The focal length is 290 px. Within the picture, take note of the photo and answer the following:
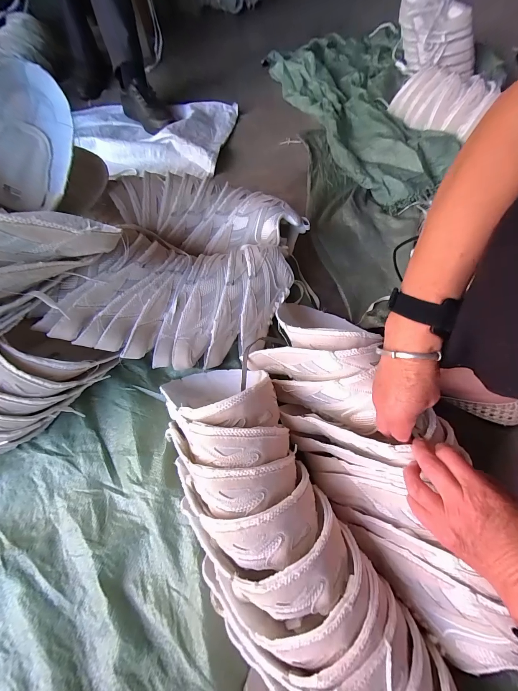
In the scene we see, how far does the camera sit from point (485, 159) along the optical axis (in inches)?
9.05

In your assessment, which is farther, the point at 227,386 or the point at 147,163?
the point at 147,163

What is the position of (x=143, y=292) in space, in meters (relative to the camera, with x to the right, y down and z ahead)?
(-0.185, -0.084, 0.456)

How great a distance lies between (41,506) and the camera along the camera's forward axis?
18.86 inches

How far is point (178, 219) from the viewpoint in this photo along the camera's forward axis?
0.53 meters

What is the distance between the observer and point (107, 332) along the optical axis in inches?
17.62

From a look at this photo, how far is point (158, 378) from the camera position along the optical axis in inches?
21.66

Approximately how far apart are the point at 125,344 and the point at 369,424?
0.40 metres

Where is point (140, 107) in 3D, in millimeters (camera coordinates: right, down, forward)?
(-373, -747, 898)

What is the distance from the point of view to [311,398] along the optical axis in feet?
1.36

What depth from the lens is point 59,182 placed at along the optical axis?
44.4 cm

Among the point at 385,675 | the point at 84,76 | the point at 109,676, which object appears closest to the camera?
the point at 385,675

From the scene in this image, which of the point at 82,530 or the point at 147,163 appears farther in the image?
the point at 147,163

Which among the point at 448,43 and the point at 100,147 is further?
the point at 448,43

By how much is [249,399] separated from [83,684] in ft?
1.46

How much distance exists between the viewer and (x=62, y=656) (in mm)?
389

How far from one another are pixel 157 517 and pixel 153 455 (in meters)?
0.09

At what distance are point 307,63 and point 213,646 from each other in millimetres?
1501

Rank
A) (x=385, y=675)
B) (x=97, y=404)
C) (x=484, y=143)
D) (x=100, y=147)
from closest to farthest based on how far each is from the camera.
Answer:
(x=484, y=143), (x=385, y=675), (x=97, y=404), (x=100, y=147)

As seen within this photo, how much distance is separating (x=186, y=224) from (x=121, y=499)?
1.633ft

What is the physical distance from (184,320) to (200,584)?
383 millimetres

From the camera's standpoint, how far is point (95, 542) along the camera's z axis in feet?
1.44

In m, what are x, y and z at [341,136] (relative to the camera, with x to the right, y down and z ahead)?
(0.230, -0.579, 0.792)
